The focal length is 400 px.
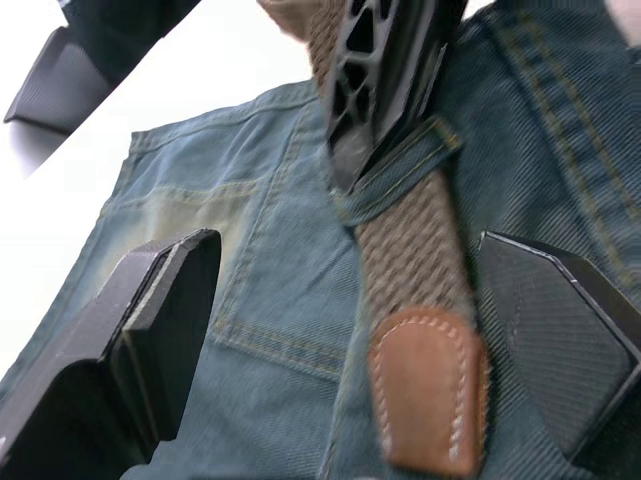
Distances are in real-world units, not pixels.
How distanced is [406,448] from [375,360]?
22 mm

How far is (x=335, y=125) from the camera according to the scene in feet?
0.373

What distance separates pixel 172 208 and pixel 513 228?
0.219 metres

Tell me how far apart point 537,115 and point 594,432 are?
8.7cm

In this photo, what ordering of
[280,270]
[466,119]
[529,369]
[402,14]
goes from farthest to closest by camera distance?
[280,270], [466,119], [402,14], [529,369]

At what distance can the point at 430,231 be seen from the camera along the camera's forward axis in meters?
0.108

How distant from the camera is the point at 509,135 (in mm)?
116

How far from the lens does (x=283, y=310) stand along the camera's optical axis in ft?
0.491

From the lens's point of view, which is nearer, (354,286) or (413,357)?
(413,357)

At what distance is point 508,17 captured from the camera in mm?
126

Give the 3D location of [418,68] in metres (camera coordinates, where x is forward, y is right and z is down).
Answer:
(0.102, 0.026, -0.044)

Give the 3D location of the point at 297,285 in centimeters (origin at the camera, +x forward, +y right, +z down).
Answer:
(15.2, -0.8, 1.8)

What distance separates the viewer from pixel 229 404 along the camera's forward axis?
0.143 metres

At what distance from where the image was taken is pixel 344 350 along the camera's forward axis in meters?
0.125

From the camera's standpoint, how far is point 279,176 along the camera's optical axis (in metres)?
0.206

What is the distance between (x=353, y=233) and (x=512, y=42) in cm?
8.0

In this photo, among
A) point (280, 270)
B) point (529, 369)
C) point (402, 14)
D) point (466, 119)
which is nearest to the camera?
point (529, 369)

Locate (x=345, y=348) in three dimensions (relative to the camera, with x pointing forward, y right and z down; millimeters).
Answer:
(125, 8, 35)

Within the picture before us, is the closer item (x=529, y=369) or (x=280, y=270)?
(x=529, y=369)

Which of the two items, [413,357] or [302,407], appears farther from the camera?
[302,407]

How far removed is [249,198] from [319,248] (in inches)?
2.85

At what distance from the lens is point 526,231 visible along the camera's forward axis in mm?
106

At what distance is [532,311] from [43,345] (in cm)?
34.5
